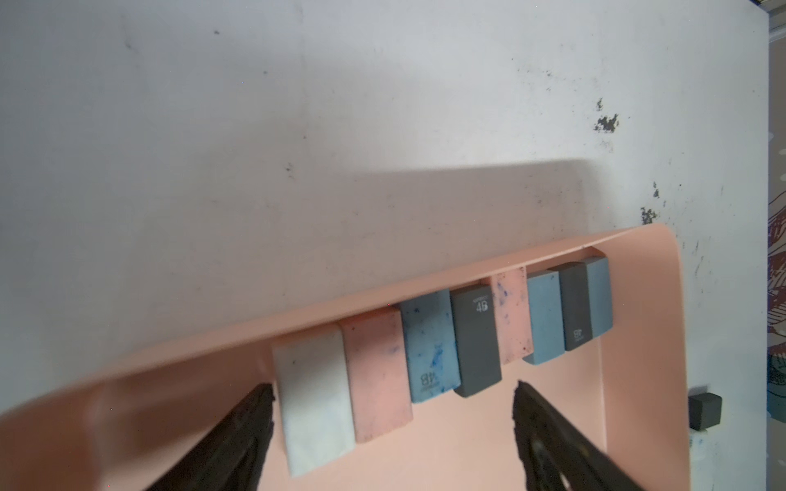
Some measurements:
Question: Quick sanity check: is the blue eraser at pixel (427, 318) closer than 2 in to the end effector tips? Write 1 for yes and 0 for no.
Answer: 1

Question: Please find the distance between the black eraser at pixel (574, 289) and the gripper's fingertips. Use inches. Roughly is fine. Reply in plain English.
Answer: approx 5 in

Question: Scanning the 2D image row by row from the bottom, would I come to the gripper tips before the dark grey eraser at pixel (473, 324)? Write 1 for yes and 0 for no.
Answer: 1

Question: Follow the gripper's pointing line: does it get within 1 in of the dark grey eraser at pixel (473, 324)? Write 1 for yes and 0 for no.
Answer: 0

